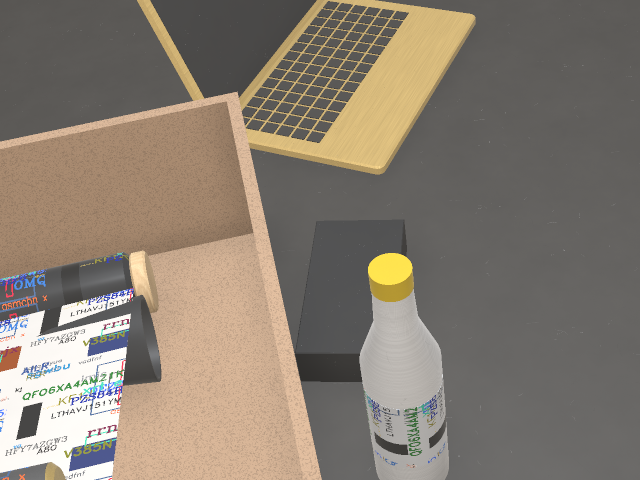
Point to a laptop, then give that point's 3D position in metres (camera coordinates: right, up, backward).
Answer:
[314,69], at (-0.006, 0.202, -1.286)

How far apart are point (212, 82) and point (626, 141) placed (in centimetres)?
45.3

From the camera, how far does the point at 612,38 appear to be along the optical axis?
4.195 ft

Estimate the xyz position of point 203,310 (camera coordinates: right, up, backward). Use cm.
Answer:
(-11.2, -6.7, -104.1)

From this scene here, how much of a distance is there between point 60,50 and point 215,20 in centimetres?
29.1

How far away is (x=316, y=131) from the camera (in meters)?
1.203

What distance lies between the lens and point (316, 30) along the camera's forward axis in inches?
52.96

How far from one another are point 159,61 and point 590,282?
0.631 meters

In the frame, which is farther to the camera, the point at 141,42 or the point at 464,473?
the point at 141,42

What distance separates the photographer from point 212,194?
1.067m

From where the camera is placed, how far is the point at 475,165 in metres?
1.147

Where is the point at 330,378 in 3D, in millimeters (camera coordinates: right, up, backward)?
(9, -122, -959)

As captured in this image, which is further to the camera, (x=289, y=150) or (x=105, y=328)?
(x=289, y=150)

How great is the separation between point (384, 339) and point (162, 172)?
364 mm

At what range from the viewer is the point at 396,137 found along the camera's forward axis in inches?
46.37

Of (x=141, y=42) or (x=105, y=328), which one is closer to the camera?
(x=105, y=328)

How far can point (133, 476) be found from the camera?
0.914m

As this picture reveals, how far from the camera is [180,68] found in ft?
3.846

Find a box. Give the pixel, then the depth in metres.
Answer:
[341,296], 0.981 metres
